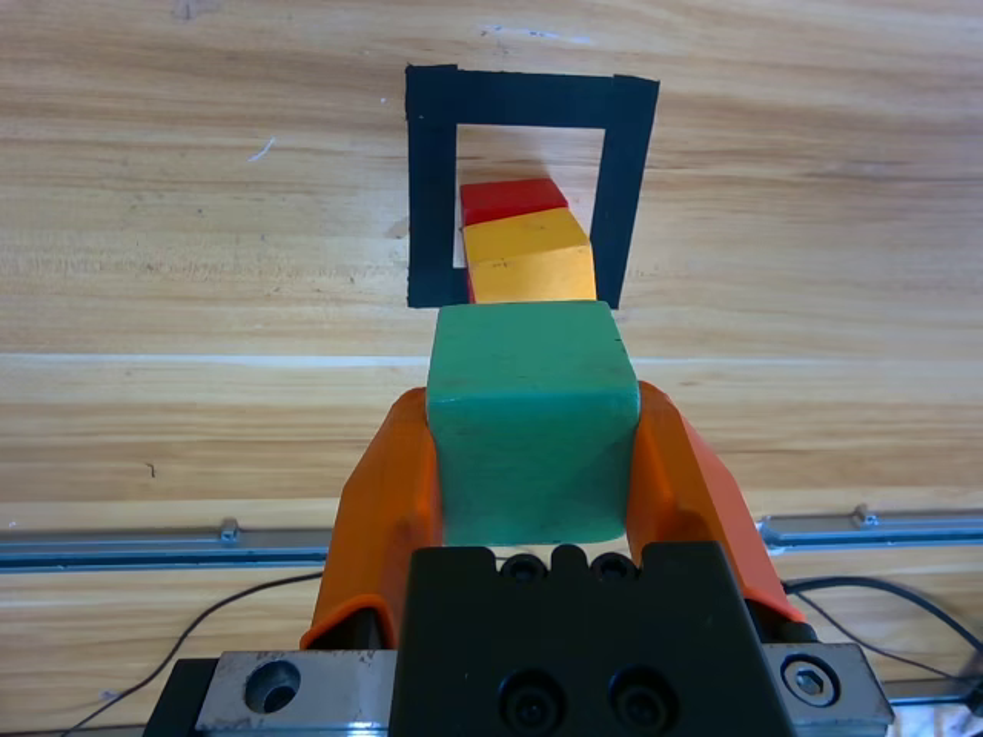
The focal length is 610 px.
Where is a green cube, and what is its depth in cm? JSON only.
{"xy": [530, 419], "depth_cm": 11.6}
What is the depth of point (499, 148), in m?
0.25
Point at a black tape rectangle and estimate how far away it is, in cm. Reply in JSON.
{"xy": [432, 169], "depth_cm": 25.5}
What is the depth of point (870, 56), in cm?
24.7
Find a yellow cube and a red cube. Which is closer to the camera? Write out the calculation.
Yellow cube: at (530, 258), depth ≈ 19.5 cm
Red cube: at (510, 198), depth ≈ 23.7 cm
Compare the depths: 19.5 < 23.7
Answer: yellow cube
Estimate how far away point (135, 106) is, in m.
0.23
